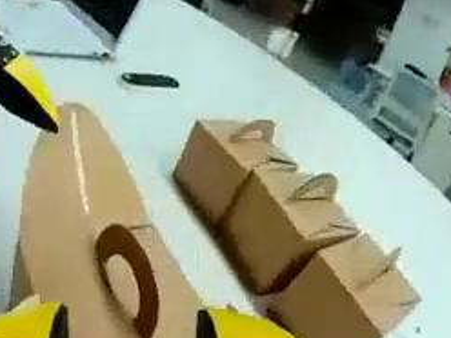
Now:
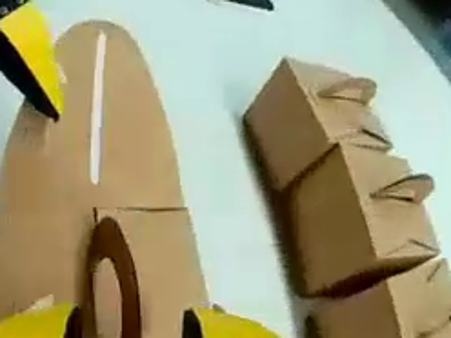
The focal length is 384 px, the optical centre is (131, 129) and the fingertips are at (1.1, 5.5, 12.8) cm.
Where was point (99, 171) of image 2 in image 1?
[94, 205]
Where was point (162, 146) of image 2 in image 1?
[129, 184]
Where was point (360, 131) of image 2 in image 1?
[269, 160]
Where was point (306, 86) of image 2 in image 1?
[218, 136]
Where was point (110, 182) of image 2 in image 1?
[98, 212]
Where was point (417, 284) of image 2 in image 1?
[346, 253]
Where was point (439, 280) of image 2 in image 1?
[364, 248]
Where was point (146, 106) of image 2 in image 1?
[111, 157]
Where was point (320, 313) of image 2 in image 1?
[276, 299]
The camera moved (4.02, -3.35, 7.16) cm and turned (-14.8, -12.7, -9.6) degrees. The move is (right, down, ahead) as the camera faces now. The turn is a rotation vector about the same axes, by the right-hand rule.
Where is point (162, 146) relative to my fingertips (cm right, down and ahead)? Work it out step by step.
Match in image 1: (129, 184)
Lens distortion: small
With the camera's turn undone = (129, 184) rotated by (14.8, 12.7, 9.6) degrees = (214, 91)
Disparity in y = 91 - 146 = -55 px
Pixels from centre = 91 - 129 = -38 px
Depth = (focal length * move down - pixels from centre * move ahead) / disparity = (384 * (-3.35) - (-38) * 7.16) / (-55) = (-1286.4 - (-272.08)) / (-55) = -1014.32 / (-55) = 18.4 cm
Right of the camera = (x - centre x) * depth / focal length = (162 - 131) * 18.4 / 384 = 1.5 cm
Down from the camera = (y - centre y) * depth / focal length = (146 - 129) * 18.4 / 384 = 0.8 cm
From the fingertips = (right, down, depth) - fingertips = (1.5, 0.8, 18.4) - (1.1, 5.5, 12.8) = (0.4, -4.7, 5.6) cm
Between the fingers? no
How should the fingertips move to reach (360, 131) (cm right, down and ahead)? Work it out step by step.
Match in image 1: (269, 160)
Lens distortion: too large to triangulate
Depth ~ 27.9 cm
Right of the camera ~ 19.1 cm
Down from the camera ~ 0.2 cm
From the fingertips = (right, down, depth) - fingertips = (19.1, 0.2, 27.9) - (1.1, 5.5, 12.8) = (18.0, -5.3, 15.1) cm
Between the fingers? no
